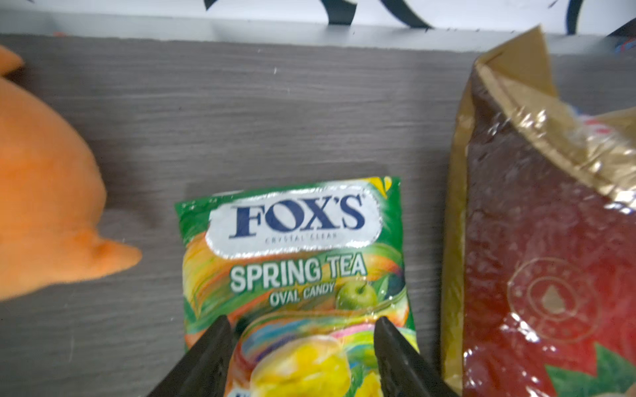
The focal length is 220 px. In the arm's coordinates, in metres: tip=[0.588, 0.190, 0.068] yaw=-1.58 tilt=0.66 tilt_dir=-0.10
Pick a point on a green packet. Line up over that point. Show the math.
Green packet: at (294, 259)
Where the gripper would land: (306, 320)
Error right in the picture ≈ -0.006 m
Error up in the picture ≈ 0.025 m
Picture right, in the arm's axes = (cos(yaw), sin(yaw)) = (cos(-1.58), sin(-1.58)) = (-0.009, -1.000)
Picture up, in the arm's axes = (-sin(yaw), cos(yaw)) = (1.000, -0.009)
Move = error right · picture right + error up · picture up = -0.006 · (-0.009, -1.000) + 0.025 · (1.000, -0.009) = (0.025, 0.006) m
New position = tip + move = (0.588, 0.190) + (0.025, 0.006) = (0.613, 0.196) m
Distance to move = √(0.025² + 0.006²) = 0.026 m
Lined up before moving (within 0.02 m)? 0.026 ≥ 0.02, so no
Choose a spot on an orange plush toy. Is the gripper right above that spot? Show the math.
Orange plush toy: at (54, 248)
Where the gripper would land: (306, 320)
Error right in the picture ≈ -0.106 m
Error up in the picture ≈ 0.030 m
Picture right, in the arm's axes = (cos(yaw), sin(yaw)) = (cos(-1.58), sin(-1.58)) = (-0.009, -1.000)
Picture up, in the arm's axes = (-sin(yaw), cos(yaw)) = (1.000, -0.009)
Move = error right · picture right + error up · picture up = -0.106 · (-0.009, -1.000) + 0.030 · (1.000, -0.009) = (0.031, 0.106) m
New position = tip + move = (0.588, 0.190) + (0.031, 0.106) = (0.619, 0.296) m
Distance to move = √(0.031² + 0.106²) = 0.110 m
Lined up (within 0.02 m)? 0.110 ≥ 0.02, so no
